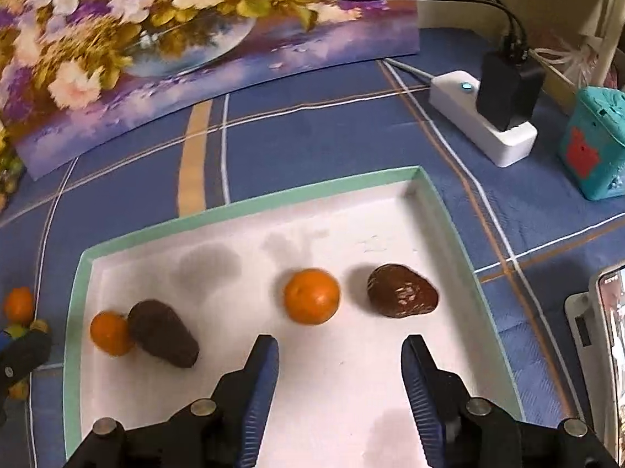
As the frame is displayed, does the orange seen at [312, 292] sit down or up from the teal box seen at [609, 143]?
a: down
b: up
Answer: a
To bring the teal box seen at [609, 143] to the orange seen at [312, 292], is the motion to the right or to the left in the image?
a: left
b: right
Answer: a
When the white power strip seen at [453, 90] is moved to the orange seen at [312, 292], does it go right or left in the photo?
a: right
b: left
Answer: b
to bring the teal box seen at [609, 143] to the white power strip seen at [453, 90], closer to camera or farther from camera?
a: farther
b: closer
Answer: a
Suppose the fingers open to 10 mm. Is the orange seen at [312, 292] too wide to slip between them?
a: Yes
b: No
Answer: a
